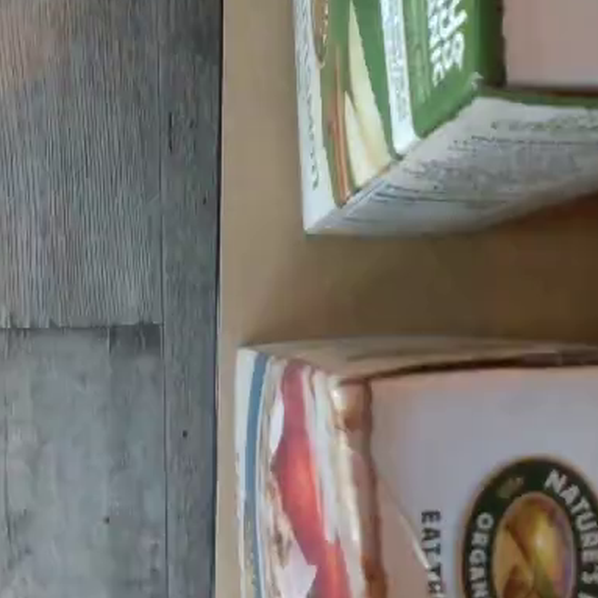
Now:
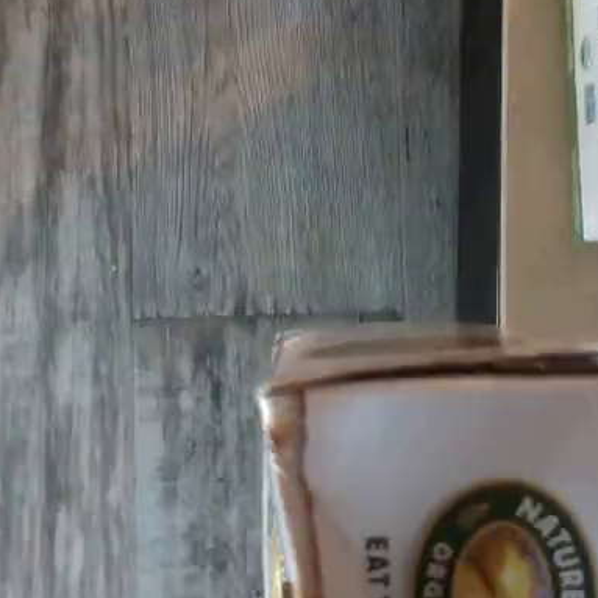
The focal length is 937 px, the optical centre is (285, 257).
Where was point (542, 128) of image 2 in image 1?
[265, 104]
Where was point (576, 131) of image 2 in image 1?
[297, 107]
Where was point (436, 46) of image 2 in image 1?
[205, 25]
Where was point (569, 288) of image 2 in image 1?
[294, 290]
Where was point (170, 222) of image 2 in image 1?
out of view
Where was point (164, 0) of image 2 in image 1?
out of view
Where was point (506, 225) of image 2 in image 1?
[223, 217]
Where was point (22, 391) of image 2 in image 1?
out of view
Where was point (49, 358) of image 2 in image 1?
out of view
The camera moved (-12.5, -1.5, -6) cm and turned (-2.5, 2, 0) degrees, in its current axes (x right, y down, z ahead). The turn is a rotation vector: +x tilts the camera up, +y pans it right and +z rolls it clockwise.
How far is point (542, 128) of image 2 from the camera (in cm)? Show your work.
Same point in image 1: (265, 104)
Lens distortion: small
Corrected for the turn = (265, 104) rotated by (2.5, -2, 0) degrees = (232, 61)
Parallax in x = 232 - 542 = -310 px
Pixels from centre = 232 - 285 = -53 px
Depth = (focal length * move right - pixels from centre * move ahead) / parallax = (937 * (-12.5) - (-53) * (-6)) / (-310) = (-11712.5 - 318) / (-310) = -12030.5 / (-310) = 38.8 cm
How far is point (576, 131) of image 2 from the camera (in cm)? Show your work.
Same point in image 1: (297, 107)
Lens distortion: small
Corrected for the turn = (297, 107) rotated by (2.5, -2, 0) degrees = (264, 65)
Parallax in x = 264 - 576 = -312 px
Pixels from centre = 264 - 285 = -21 px
Depth = (focal length * move right - pixels from centre * move ahead) / parallax = (937 * (-12.5) - (-21) * (-6)) / (-312) = (-11712.5 - 126) / (-312) = -11838.5 / (-312) = 37.9 cm
